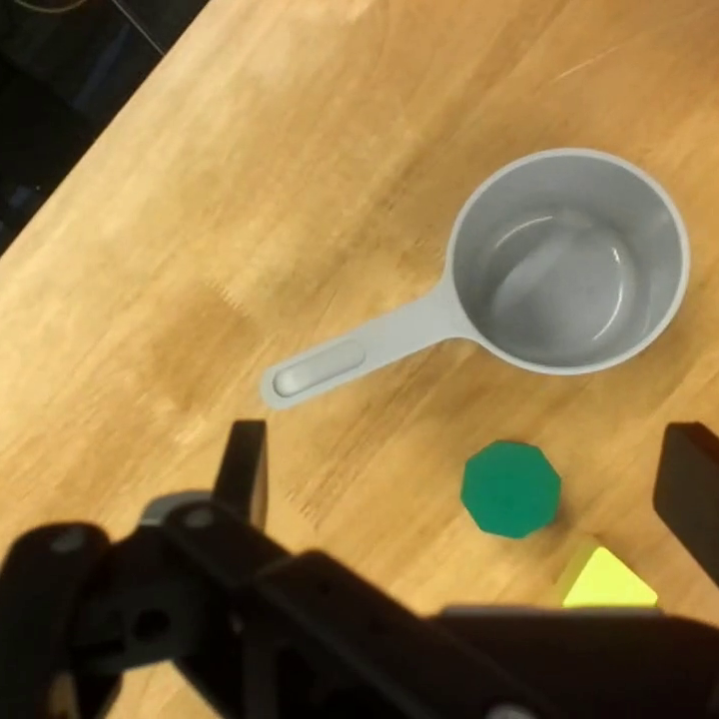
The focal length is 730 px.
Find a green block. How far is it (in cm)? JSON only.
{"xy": [509, 492], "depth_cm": 28.6}
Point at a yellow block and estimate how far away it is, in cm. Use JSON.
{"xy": [607, 585], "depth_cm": 28.2}
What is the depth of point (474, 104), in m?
0.345
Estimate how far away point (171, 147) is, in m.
0.377
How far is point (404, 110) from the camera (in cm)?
35.2
